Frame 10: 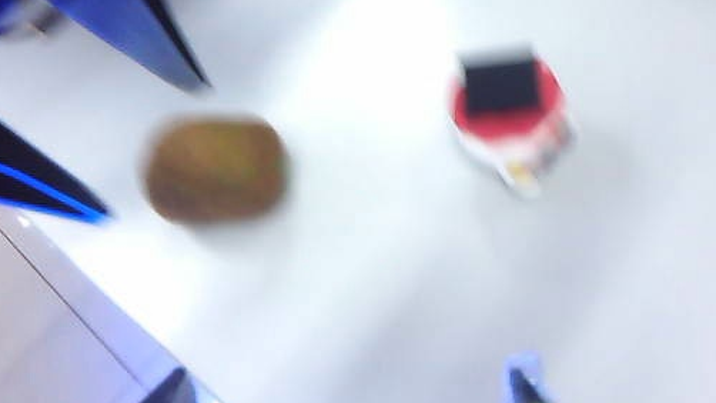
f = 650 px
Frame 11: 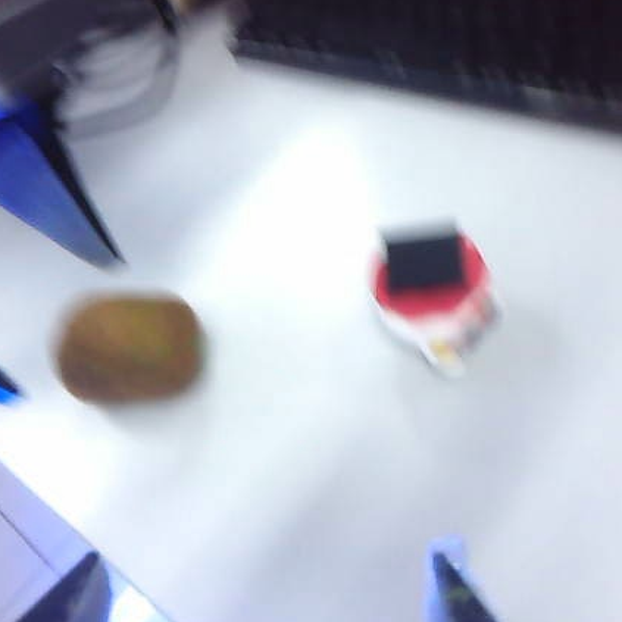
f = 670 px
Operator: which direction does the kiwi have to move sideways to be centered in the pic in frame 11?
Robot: right
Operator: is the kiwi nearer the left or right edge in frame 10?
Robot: left
